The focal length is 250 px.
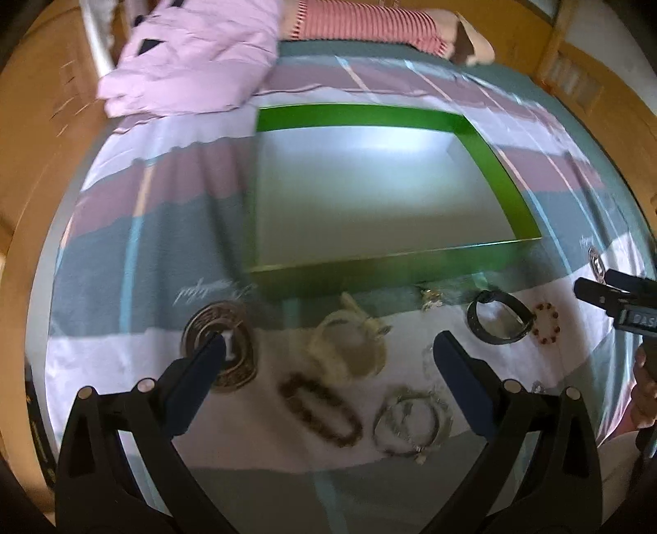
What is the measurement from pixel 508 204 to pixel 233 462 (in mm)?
376

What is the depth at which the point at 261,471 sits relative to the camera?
15.2cm

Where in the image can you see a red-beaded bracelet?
(546,323)

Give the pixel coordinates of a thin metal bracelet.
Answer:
(410,423)

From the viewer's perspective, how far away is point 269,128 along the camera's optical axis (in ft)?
0.869

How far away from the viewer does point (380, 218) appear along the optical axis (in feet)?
0.869

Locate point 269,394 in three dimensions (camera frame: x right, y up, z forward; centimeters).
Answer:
(-4.9, -10.9, 18.5)

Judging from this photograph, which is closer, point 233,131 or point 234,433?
point 234,433

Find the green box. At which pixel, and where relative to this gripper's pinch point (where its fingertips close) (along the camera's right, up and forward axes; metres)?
(505, 185), offset (0.202, 0.122, 0.098)

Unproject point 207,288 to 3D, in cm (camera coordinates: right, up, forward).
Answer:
(-11.6, -2.5, 22.1)

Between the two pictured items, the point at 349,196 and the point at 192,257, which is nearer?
the point at 192,257

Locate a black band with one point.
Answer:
(498, 324)

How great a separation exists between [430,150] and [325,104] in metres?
0.167

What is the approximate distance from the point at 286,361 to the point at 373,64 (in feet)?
2.173

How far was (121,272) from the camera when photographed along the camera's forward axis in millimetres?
221

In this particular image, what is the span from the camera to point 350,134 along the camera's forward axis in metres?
0.292

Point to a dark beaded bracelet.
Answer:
(320, 406)

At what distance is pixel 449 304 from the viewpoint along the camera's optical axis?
0.227m

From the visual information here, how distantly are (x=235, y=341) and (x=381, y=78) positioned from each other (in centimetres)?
56.7

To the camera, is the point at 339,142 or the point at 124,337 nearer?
the point at 124,337

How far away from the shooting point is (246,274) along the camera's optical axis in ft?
0.753

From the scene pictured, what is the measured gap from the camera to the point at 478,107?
43.4 centimetres
